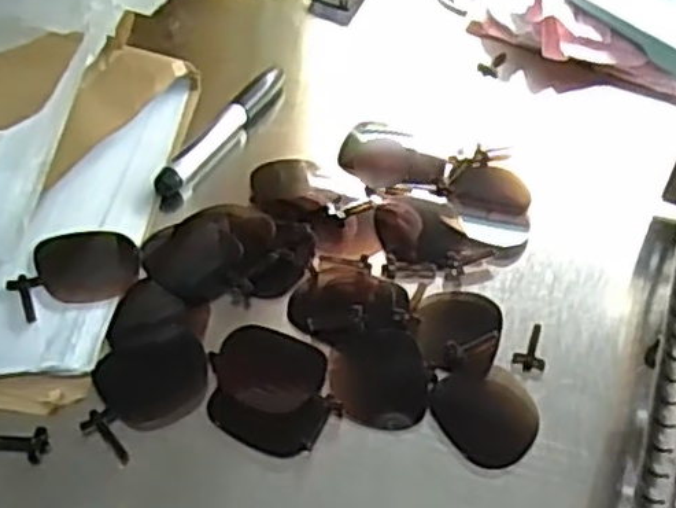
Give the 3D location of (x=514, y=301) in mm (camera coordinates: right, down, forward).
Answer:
(97, 26, 489)

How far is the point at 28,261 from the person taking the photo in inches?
18.71

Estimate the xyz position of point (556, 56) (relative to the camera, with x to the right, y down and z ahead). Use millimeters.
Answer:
(155, -140, 631)

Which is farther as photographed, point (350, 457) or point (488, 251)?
point (488, 251)

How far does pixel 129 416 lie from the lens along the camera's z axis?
50.9cm

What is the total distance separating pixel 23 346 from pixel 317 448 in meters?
0.15

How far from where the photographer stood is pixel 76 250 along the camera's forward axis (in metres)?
0.54

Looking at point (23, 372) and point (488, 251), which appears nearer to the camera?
point (23, 372)

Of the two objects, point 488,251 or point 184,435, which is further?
point 488,251

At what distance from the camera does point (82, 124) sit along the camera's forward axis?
1.781 feet

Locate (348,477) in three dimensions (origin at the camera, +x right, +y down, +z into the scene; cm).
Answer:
(0.5, 10.3, 41.4)

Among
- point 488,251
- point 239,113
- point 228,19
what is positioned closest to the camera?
point 488,251

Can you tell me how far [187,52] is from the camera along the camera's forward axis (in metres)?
0.65

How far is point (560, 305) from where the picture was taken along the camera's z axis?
0.49 m

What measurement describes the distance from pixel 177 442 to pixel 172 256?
17.5 cm

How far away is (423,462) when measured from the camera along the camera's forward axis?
16.48 inches

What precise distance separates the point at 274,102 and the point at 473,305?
0.21 meters

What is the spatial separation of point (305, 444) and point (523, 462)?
0.339ft

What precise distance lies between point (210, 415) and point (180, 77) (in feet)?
0.82

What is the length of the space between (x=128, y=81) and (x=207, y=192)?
3.65 inches

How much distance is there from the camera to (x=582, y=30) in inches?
24.96

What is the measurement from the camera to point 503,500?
0.41m

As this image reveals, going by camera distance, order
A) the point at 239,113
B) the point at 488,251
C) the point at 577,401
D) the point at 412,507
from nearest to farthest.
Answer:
1. the point at 412,507
2. the point at 577,401
3. the point at 488,251
4. the point at 239,113
